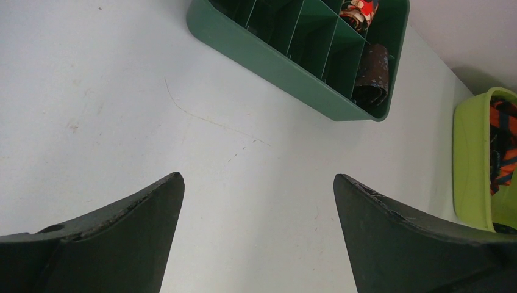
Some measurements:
Distance-wise, which is closer to the fingertips: the green divider tray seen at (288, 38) or the fabric seen at (360, 21)?
The green divider tray.
